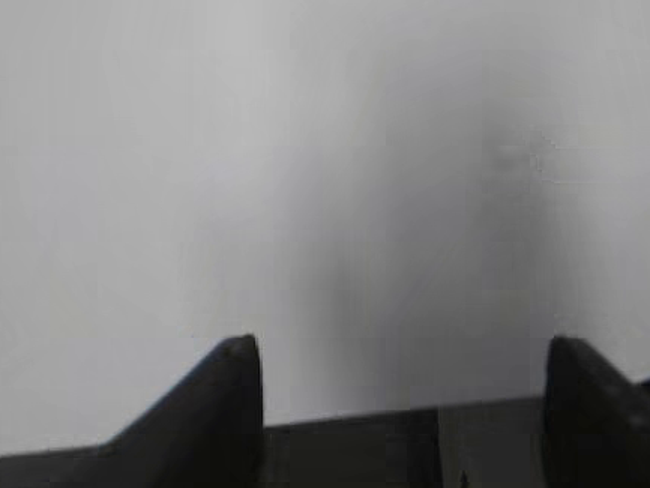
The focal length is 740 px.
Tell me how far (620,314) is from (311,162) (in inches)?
4.42

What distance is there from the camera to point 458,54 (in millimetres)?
213

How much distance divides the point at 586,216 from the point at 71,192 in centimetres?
15.4

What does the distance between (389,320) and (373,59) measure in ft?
0.27

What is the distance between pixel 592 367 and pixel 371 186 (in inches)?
4.94

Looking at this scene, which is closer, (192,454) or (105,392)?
(192,454)

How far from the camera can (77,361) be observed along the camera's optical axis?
230mm

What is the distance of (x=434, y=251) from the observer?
0.23 meters

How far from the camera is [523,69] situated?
0.21m

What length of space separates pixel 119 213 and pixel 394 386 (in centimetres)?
9.9

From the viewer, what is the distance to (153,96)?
212 mm

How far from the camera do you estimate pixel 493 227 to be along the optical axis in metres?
0.23

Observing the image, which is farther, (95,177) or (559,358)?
(95,177)

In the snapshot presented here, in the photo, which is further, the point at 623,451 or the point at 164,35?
the point at 164,35

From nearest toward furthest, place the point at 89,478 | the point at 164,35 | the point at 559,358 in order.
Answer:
the point at 89,478
the point at 559,358
the point at 164,35

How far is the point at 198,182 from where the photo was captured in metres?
0.22

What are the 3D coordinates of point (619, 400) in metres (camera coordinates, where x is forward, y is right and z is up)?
(0.094, 0.038, -0.020)

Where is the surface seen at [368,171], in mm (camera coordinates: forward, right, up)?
(220, 13, 22)

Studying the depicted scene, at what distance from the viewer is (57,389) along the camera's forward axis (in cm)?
23.2

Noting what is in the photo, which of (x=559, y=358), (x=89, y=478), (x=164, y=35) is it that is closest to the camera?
(x=89, y=478)

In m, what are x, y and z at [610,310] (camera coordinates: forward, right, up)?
(0.236, 0.093, -0.022)

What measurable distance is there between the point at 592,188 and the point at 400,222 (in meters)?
0.06

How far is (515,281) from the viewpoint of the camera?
0.758 feet
